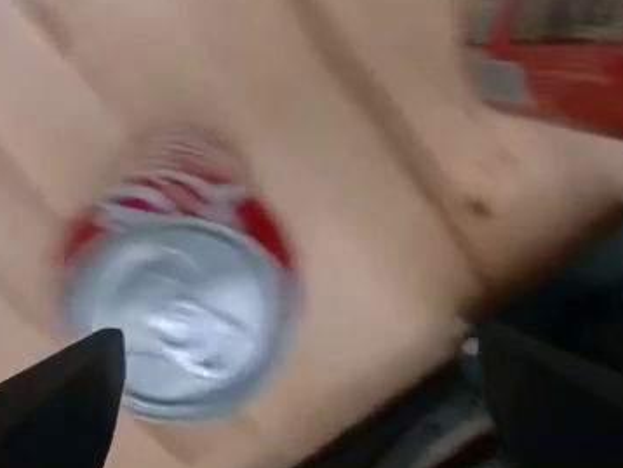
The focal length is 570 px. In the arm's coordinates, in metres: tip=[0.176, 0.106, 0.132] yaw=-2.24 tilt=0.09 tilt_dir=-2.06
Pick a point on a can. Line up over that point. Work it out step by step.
Can: pixel (180, 261)
Where the gripper would land: (289, 288)
Offset right in the picture ~ -0.026 m
Offset up in the picture ~ 0.010 m
Picture right, in the arm's axes = (cos(yaw), sin(yaw)) = (cos(-2.24), sin(-2.24)) = (-0.620, -0.784)
Picture up, in the arm's axes = (-sin(yaw), cos(yaw)) = (0.784, -0.620)
Move = offset right * picture right + offset up * picture up = -0.026 * (-0.620, -0.784) + 0.010 * (0.784, -0.620) = (0.024, 0.014) m
Goal = tip + move = (0.176, 0.106) + (0.024, 0.014) = (0.200, 0.120) m
Length of the move = sqrt(0.024**2 + 0.014**2) = 0.028 m
Lined up already (within 0.02 m)? 0.028 >= 0.02, so no
